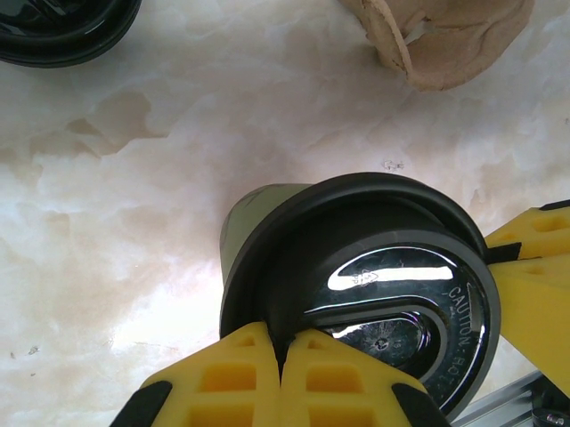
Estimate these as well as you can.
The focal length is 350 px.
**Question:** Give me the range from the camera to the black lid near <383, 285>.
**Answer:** 3.6 in

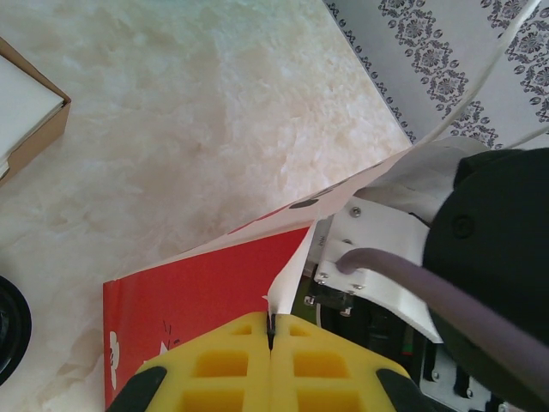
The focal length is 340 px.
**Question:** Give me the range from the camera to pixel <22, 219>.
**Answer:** 10.4 in

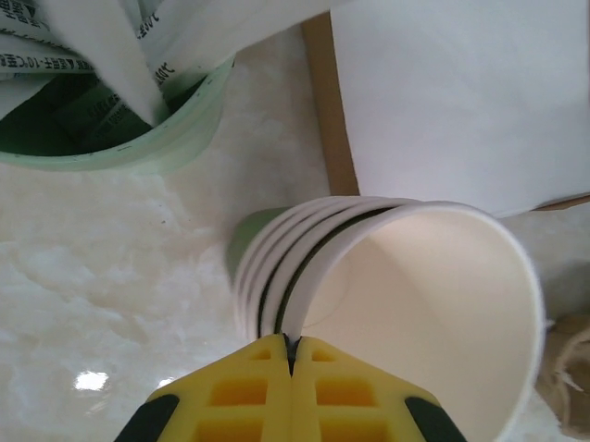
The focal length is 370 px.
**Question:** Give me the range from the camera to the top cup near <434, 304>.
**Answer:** 6.0 in

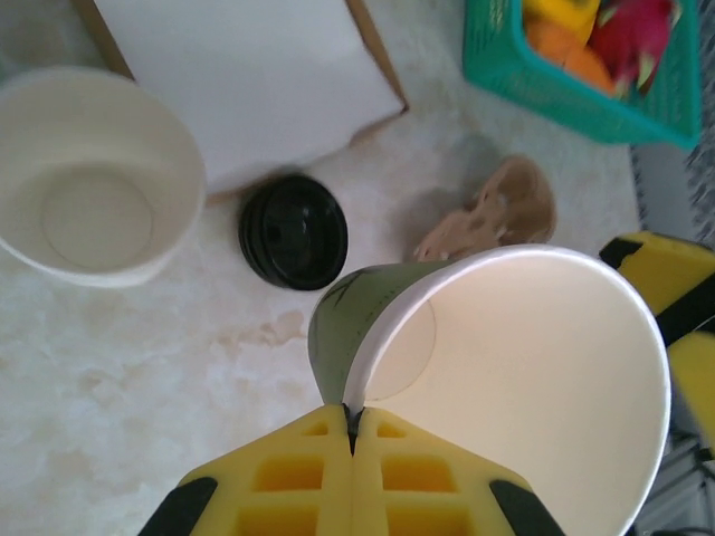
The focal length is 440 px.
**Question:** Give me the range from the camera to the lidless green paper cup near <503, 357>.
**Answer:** 6.3 in

